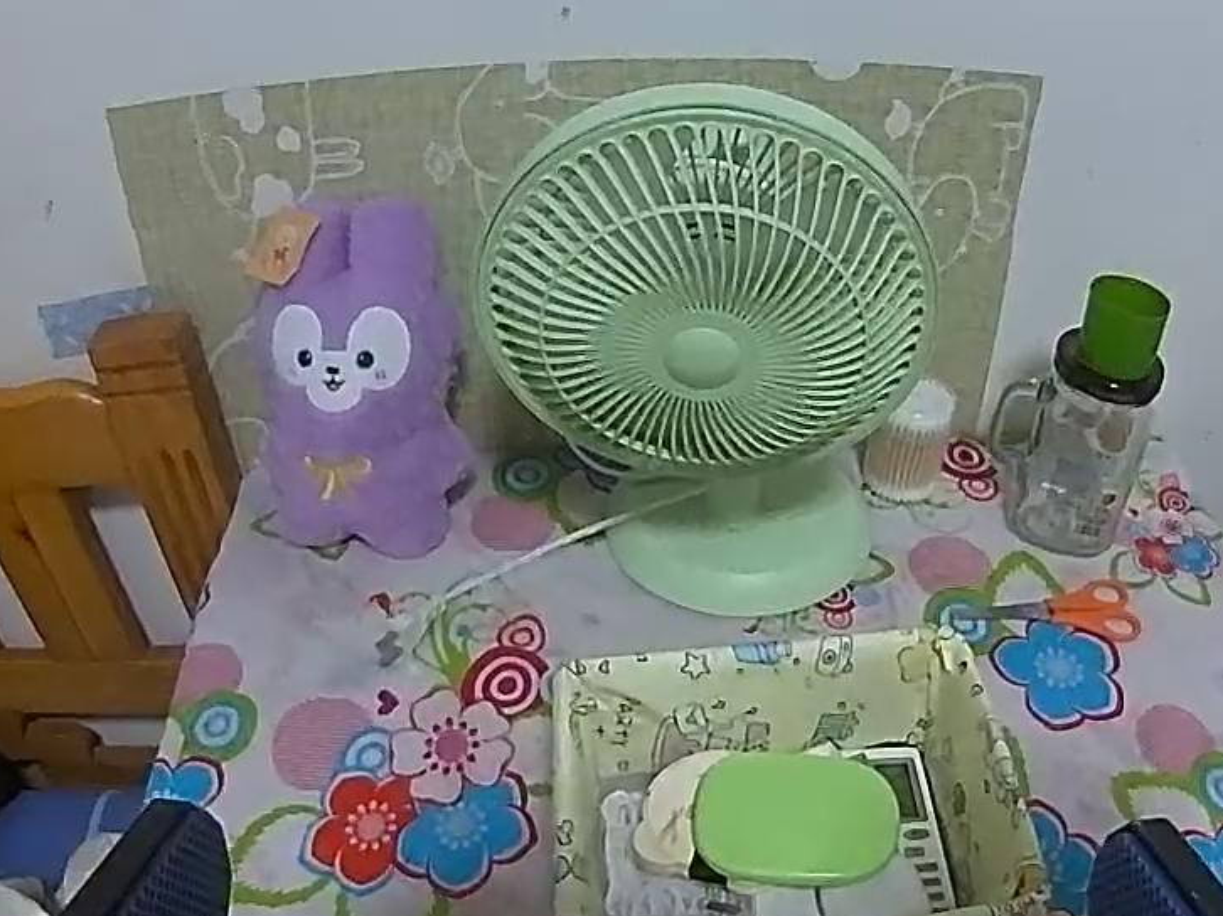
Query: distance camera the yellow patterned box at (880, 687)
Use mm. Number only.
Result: 496
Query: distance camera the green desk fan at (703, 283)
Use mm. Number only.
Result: 432
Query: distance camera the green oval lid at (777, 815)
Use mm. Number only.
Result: 448
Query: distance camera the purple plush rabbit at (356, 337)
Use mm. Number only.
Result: 601
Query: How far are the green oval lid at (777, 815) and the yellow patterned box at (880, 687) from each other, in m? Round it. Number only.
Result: 0.09
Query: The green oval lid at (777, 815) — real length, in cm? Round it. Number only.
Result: 9
